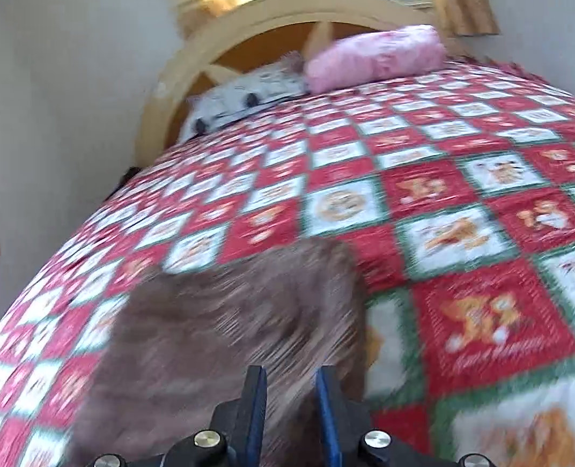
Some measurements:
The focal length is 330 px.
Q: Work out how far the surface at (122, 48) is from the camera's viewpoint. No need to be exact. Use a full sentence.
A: From where the picture was taken, the surface at (122, 48) is about 60 inches away.
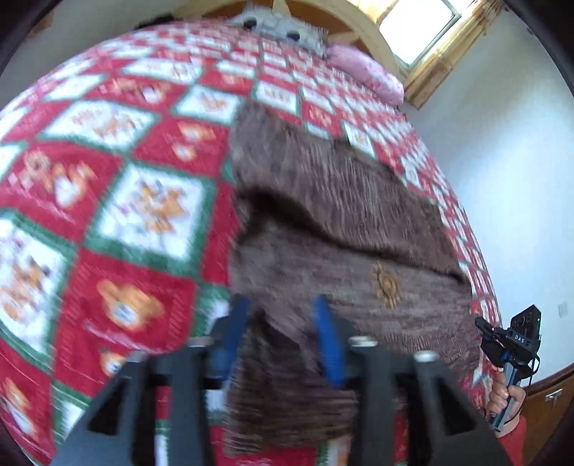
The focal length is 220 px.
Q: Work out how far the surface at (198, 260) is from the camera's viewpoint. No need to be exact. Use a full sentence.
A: From where the picture was taken, the surface at (198, 260) is about 6 inches away.
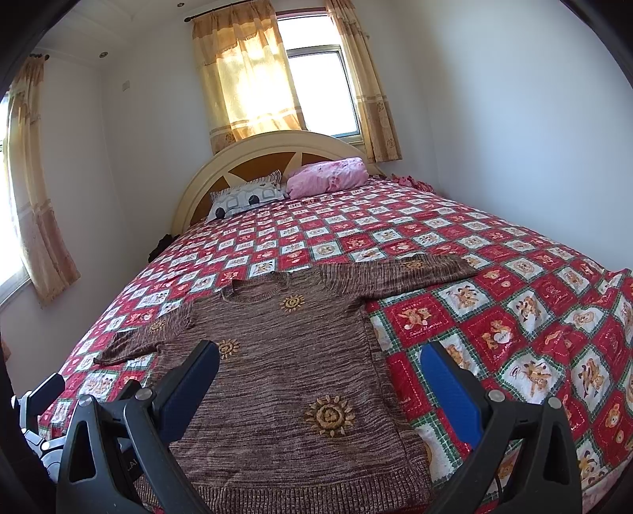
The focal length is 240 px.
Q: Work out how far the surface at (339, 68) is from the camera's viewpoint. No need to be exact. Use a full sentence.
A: From where the picture was taken, the surface at (339, 68) is about 63 inches away.
